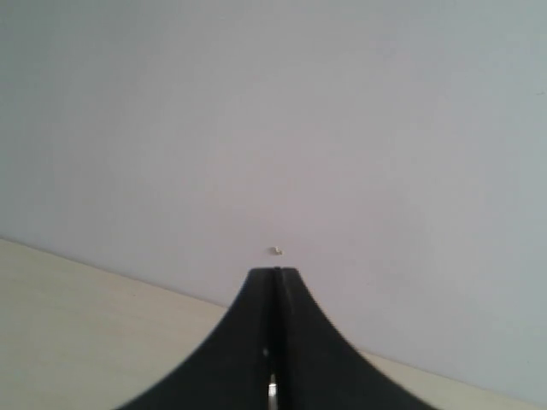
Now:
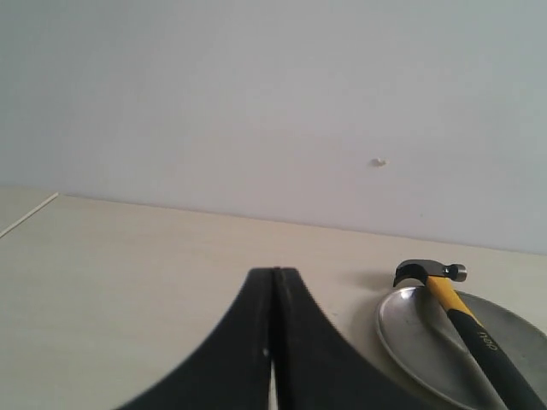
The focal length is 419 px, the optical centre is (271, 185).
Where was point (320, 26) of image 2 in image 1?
[249, 120]
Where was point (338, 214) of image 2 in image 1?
[229, 293]
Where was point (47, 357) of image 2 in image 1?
out of view
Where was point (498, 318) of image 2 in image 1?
out of view
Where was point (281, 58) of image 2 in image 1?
[208, 138]
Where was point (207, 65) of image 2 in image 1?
[134, 125]
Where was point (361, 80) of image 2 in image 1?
[275, 176]
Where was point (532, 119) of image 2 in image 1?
[408, 243]
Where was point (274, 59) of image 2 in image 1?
[201, 137]
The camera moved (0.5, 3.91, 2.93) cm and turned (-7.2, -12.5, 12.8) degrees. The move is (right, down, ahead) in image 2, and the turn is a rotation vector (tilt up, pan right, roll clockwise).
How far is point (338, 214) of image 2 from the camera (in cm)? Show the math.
Match in image 1: (229, 293)
Lens distortion: small
With the camera's turn undone = (229, 293) rotated by (7.2, 12.5, -12.8) degrees = (339, 235)
Shift in y = 235 − 214 = 21 px
Pixels from centre = 235 − 185 = 50 px
Depth = (focal length × move down − pixels from centre × move ahead) ÷ shift = (419 × 3.91 − 50 × 2.93) ÷ 21 = (1638.29 − 146.5) ÷ 21 = 1491.79 ÷ 21 = 71.0 cm
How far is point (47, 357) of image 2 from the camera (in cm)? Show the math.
Match in image 1: out of view, so can't triangulate
Depth ≈ 38.7 cm
